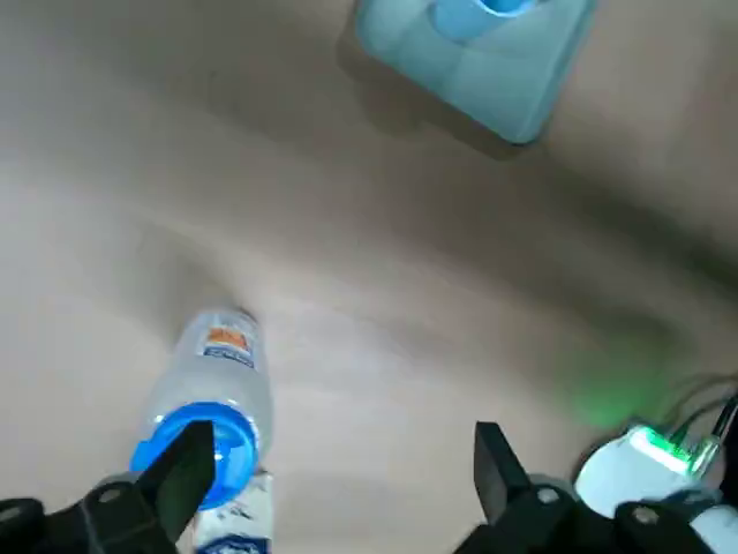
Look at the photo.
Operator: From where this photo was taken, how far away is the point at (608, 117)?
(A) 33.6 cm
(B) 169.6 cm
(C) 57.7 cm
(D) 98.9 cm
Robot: (C)
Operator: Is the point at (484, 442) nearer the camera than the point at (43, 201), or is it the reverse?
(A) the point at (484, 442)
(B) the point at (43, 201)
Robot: (A)
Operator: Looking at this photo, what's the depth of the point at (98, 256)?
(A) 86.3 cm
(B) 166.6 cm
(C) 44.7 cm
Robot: (C)
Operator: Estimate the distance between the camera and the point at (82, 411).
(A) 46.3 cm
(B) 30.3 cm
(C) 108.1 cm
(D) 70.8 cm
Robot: (A)
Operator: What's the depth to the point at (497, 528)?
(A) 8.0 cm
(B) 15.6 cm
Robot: (A)
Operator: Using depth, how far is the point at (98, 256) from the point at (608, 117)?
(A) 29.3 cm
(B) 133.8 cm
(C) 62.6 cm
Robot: (C)
